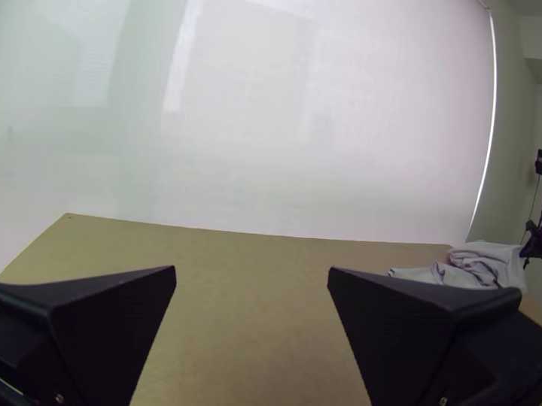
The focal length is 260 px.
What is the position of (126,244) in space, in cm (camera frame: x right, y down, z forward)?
(-25.6, 7.5, 40.8)

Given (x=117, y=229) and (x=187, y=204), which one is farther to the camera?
(x=187, y=204)

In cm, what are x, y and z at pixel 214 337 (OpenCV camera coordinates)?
(-6.2, 15.4, 26.4)

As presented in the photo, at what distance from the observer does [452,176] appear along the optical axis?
79.6cm

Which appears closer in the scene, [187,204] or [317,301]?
[317,301]

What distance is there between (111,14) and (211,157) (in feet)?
1.360

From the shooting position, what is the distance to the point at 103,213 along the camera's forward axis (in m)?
0.489

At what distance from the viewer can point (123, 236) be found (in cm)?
43.3

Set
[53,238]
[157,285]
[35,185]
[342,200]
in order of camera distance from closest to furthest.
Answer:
[157,285]
[53,238]
[35,185]
[342,200]

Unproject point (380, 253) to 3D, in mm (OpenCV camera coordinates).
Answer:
(285, 130, 625)

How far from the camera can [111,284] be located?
0.197ft

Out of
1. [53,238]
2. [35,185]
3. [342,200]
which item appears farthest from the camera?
[342,200]

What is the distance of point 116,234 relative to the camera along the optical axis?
43.3 cm

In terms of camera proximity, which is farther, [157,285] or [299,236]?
[299,236]

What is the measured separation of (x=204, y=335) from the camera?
26.2 centimetres

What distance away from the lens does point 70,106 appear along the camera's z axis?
40.2cm

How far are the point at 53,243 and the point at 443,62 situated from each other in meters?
1.164

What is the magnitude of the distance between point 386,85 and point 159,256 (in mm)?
684

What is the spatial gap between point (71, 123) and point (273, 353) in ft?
1.861

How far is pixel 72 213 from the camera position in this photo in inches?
17.98

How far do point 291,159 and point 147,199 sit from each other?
0.332 meters

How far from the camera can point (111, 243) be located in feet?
1.295

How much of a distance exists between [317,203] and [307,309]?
1.089ft
